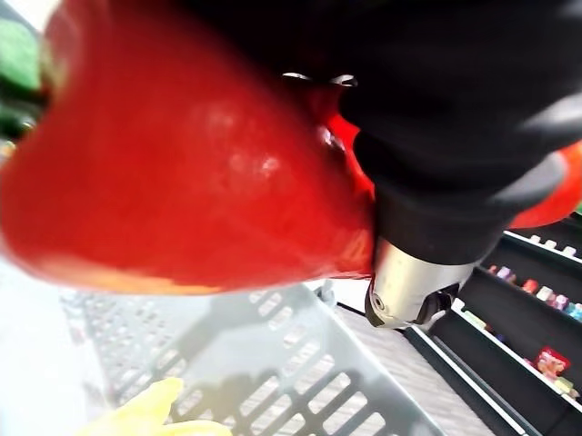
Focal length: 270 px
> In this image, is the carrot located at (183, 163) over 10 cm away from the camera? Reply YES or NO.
NO
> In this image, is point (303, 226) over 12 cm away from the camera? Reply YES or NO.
NO
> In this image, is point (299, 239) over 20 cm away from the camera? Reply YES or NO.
NO
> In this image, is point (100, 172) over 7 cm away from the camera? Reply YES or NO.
NO
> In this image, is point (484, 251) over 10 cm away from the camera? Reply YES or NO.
NO
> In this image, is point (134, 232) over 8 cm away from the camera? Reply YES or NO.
NO
